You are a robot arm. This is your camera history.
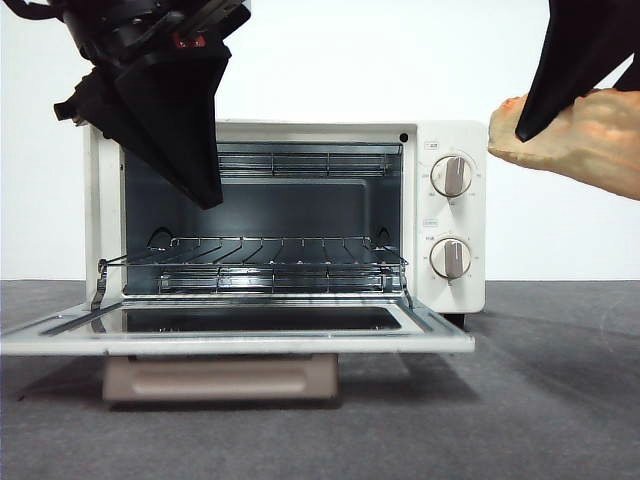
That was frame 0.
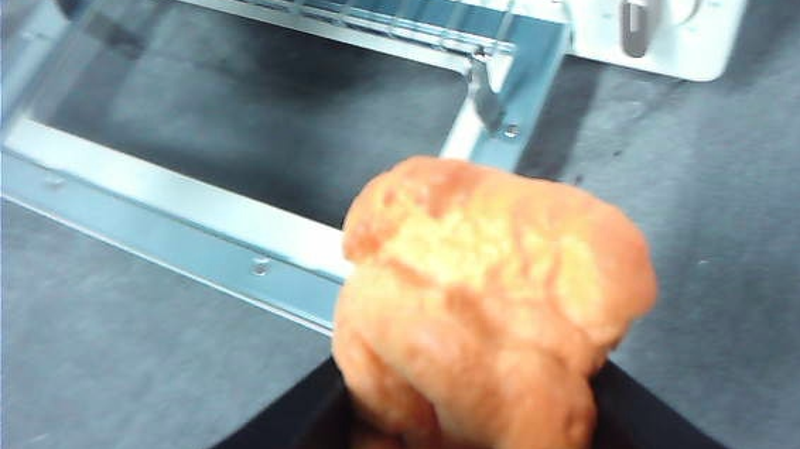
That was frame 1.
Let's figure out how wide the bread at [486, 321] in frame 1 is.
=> 4.3 cm
